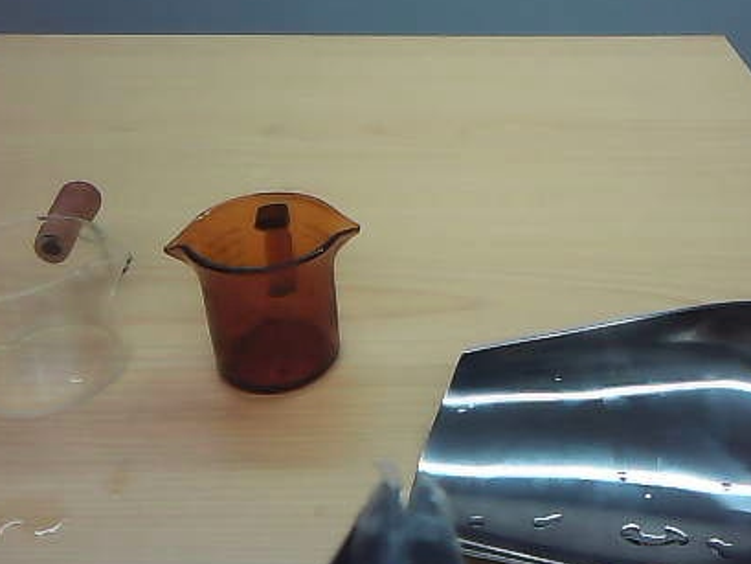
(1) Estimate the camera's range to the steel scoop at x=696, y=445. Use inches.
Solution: 11.0 in
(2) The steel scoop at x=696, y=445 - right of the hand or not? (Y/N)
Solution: Y
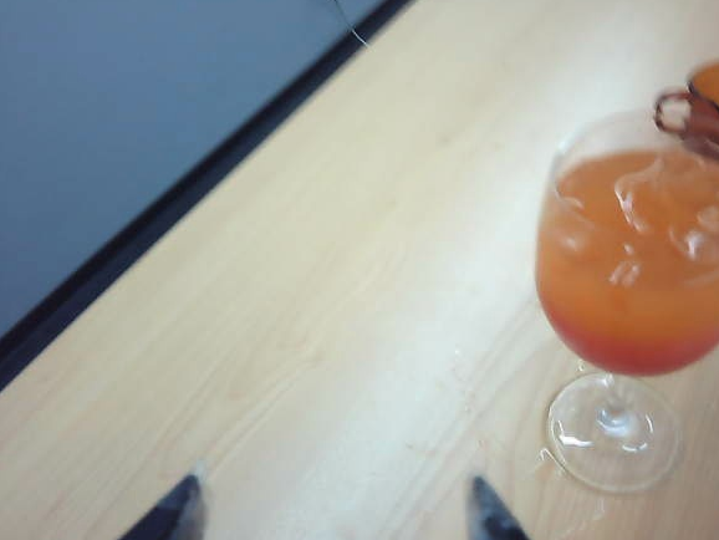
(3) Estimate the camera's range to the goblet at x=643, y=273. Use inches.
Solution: 7.2 in
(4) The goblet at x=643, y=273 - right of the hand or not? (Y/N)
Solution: Y
